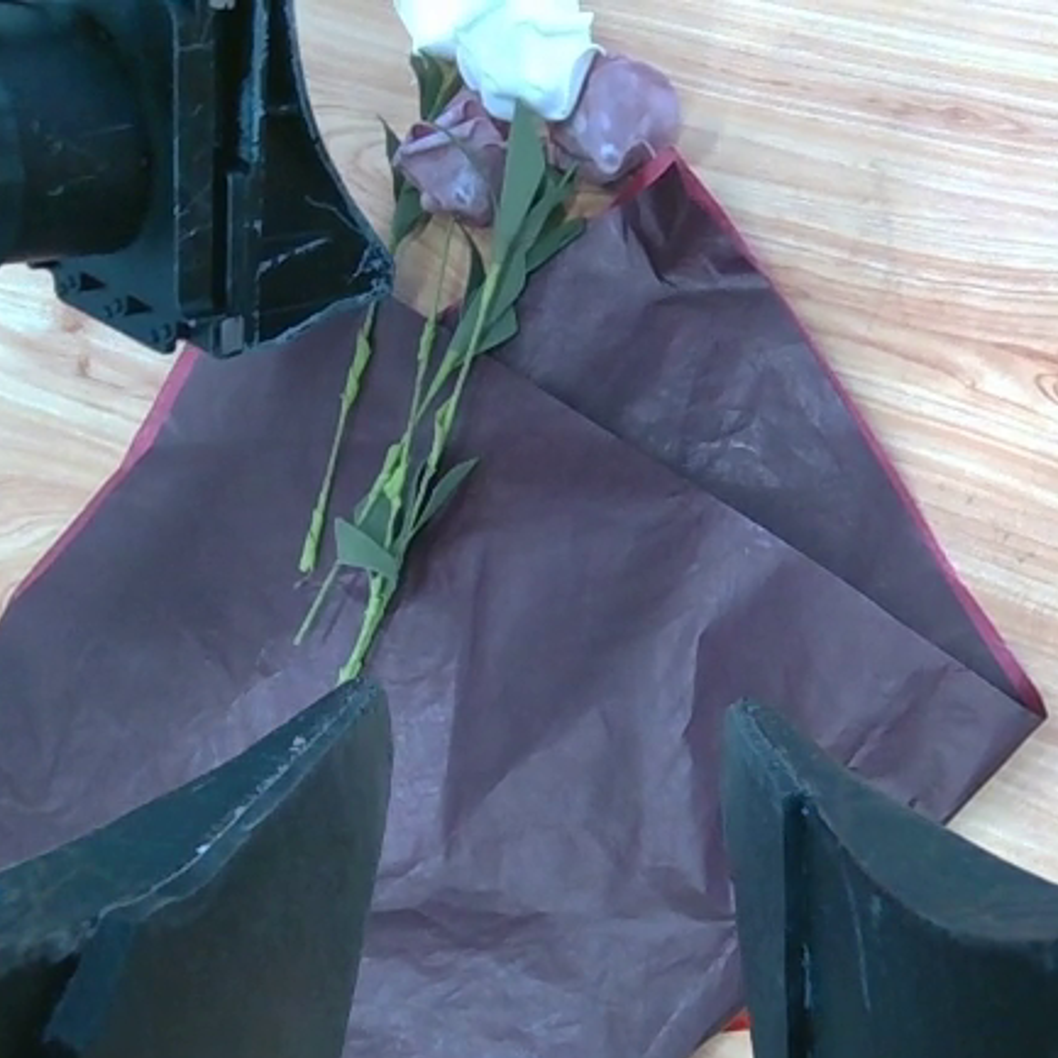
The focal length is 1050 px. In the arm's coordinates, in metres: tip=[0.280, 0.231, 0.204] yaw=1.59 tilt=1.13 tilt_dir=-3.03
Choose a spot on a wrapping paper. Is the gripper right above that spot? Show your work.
Wrapping paper: at (678, 563)
Spot straight below the gripper: (705, 777)
Offset right in the picture ~ -0.002 m
Offset up in the picture ~ 0.060 m
Picture right, in the arm's axes = (cos(yaw), sin(yaw)) = (cos(1.59), sin(1.59)) = (-0.019, 1.000)
Picture up, in the arm's axes = (-sin(yaw), cos(yaw)) = (-1.000, -0.019)
Move = offset right * picture right + offset up * picture up = -0.002 * (-0.019, 1.000) + 0.060 * (-1.000, -0.019) = (-0.060, -0.003) m
Goal = tip + move = (0.280, 0.231) + (-0.060, -0.003) = (0.220, 0.228) m
Distance to move = sqrt((-0.060)**2 + (-0.003)**2) = 0.060 m
Lined up (within 0.02 m)? 0.060 >= 0.02, so no
